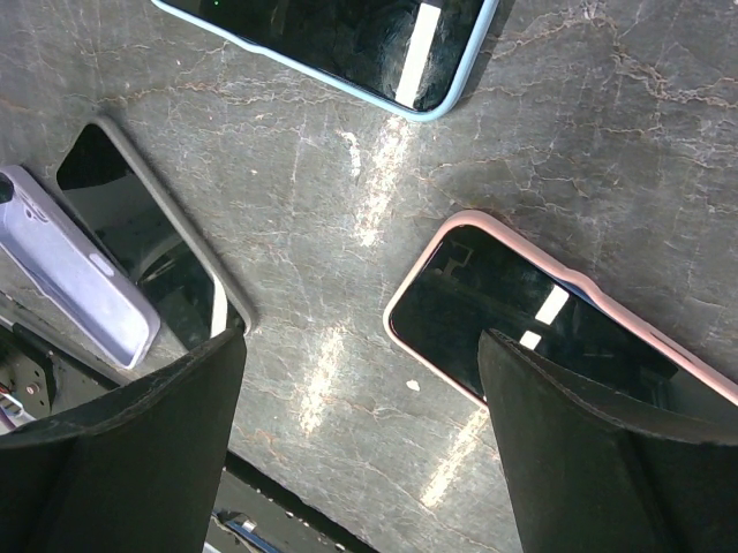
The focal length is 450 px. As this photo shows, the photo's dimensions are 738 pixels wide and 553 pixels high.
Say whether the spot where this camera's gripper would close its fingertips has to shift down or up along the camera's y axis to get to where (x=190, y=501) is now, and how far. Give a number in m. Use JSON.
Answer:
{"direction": "down", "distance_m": 0.031}

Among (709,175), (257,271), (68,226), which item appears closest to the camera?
(709,175)

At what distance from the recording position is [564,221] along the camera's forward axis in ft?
0.569

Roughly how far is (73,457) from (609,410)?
87 millimetres

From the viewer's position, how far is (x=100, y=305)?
1.034 ft

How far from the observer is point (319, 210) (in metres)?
0.217

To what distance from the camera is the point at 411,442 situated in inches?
10.07

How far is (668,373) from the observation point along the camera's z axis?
16.9cm

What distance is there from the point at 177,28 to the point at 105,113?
0.249ft

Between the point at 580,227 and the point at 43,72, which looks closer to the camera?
the point at 580,227

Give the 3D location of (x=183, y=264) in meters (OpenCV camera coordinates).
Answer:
(-0.108, -0.008, 0.266)

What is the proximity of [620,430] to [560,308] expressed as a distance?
0.375ft

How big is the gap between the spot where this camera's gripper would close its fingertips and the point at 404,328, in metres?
0.065

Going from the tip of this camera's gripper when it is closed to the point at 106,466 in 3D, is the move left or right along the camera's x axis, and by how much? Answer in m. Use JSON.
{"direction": "left", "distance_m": 0.039}

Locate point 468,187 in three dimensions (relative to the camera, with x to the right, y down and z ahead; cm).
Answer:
(4.1, -3.7, 18.3)

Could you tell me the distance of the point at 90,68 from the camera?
24.2 cm

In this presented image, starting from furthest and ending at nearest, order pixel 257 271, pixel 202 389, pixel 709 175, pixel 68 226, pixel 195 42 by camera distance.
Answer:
pixel 68 226 → pixel 257 271 → pixel 195 42 → pixel 709 175 → pixel 202 389

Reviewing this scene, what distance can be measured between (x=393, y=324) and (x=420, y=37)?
0.392 ft

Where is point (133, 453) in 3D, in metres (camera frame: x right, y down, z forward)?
(-0.041, 0.031, 0.078)

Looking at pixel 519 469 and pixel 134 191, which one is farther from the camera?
pixel 134 191

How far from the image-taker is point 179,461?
9.7 cm

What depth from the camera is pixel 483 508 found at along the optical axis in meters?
0.254

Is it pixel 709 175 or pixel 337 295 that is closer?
pixel 709 175

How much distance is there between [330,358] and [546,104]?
16.7 cm

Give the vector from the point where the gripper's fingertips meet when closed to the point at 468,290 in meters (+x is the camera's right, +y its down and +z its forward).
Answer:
(0.045, -0.015, 0.041)

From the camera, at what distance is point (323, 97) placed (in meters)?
0.194

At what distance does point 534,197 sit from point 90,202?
10.07 inches
